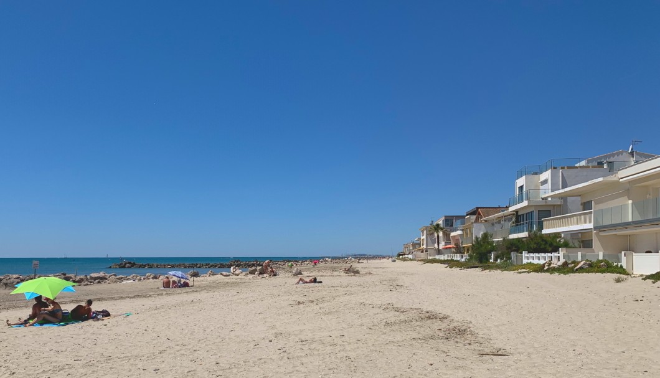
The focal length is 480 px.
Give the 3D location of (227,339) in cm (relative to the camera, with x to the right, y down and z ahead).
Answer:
(-225, 330, 1059)

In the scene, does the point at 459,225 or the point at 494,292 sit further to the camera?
the point at 459,225

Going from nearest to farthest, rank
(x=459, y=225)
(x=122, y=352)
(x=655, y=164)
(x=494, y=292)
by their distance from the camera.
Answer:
(x=122, y=352) < (x=494, y=292) < (x=655, y=164) < (x=459, y=225)

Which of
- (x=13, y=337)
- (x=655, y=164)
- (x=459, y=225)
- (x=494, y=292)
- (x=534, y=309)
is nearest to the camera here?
(x=13, y=337)

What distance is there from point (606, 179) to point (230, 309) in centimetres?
2289

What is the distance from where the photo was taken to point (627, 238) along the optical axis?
90.6 ft

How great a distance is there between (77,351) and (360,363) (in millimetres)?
5844

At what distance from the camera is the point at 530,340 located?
9.74m

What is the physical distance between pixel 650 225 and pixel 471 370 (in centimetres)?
2029

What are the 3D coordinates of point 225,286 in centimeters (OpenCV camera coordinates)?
(-629, 586, 2891)

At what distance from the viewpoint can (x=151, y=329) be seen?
40.3ft

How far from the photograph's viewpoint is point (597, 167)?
40.1 meters

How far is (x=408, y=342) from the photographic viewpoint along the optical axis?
9.84 m

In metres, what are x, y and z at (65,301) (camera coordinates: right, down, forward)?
(-12.35, 5.25, 22.47)

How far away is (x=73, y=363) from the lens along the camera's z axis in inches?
344

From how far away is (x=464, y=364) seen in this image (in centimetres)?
811

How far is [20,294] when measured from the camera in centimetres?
2662

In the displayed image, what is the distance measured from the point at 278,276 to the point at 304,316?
25.7 m

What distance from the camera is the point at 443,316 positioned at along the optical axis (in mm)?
13055

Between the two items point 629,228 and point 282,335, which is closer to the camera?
point 282,335

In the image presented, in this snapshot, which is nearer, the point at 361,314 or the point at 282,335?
the point at 282,335

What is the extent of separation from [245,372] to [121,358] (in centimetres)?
282

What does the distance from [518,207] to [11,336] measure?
40.6m
